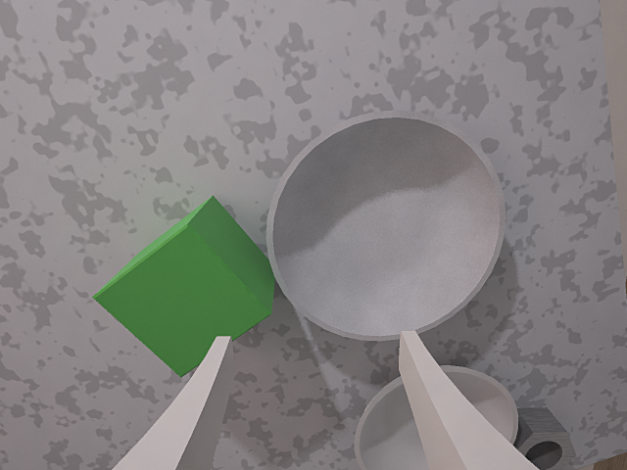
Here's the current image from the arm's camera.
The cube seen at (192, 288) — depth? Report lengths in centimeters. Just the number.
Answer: 15.4
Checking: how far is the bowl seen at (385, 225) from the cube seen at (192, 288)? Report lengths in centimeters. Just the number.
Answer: 10.1
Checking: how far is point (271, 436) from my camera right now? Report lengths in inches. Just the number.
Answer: 9.6
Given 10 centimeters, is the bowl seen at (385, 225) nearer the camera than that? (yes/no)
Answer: no
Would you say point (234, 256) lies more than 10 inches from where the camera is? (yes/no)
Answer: no
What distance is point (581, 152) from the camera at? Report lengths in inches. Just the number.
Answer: 7.7
